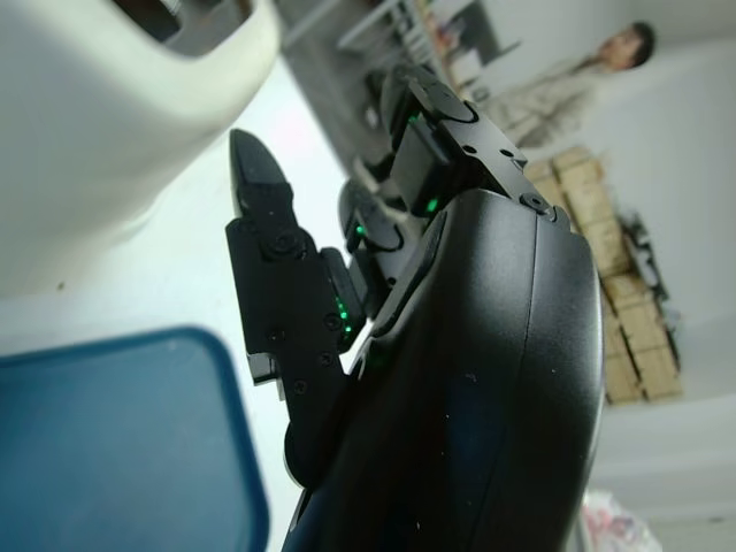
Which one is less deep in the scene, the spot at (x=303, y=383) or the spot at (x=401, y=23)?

The spot at (x=303, y=383)

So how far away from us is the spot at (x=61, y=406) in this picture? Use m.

0.17 m

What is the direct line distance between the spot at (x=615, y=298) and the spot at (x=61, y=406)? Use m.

3.50 m

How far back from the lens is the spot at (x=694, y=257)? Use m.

2.69 m

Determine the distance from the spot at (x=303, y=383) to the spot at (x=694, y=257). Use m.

3.73 m

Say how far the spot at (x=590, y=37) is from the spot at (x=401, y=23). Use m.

1.61 m

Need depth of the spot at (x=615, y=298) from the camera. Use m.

2.84 m

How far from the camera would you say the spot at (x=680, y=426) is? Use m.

2.82 m

